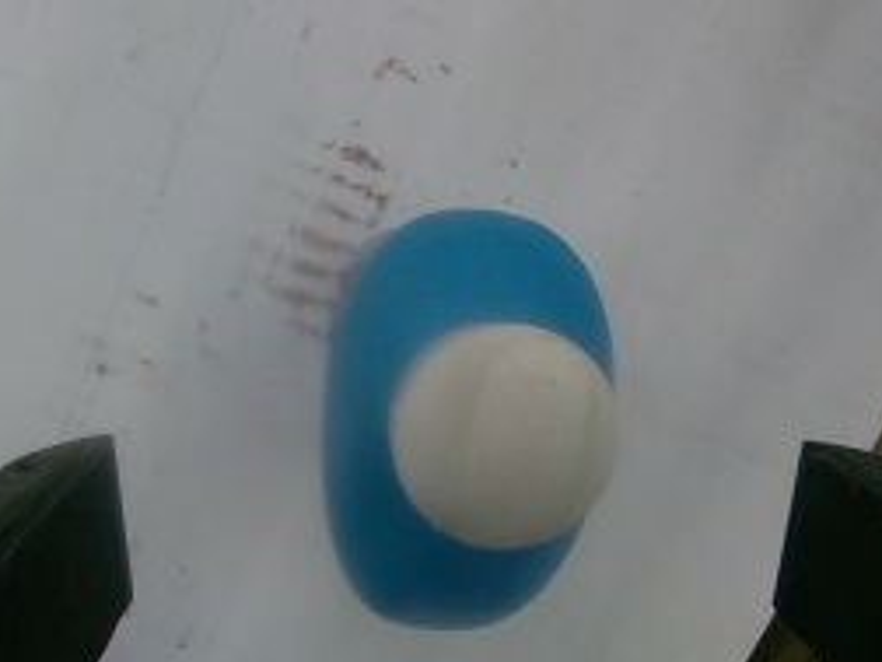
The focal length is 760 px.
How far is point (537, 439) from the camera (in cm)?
10.0
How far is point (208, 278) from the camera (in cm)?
28.4
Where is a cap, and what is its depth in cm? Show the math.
Location: (502, 432)
Edges: (390, 436), (617, 436)
Size in pixels = 617 - 390 = 227 px
Real size ≈ 3.1 cm
Depth = focal length × real size / size in pixels = 760 × 3.1 / 227 = 10.4 cm
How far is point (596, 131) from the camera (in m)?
0.286
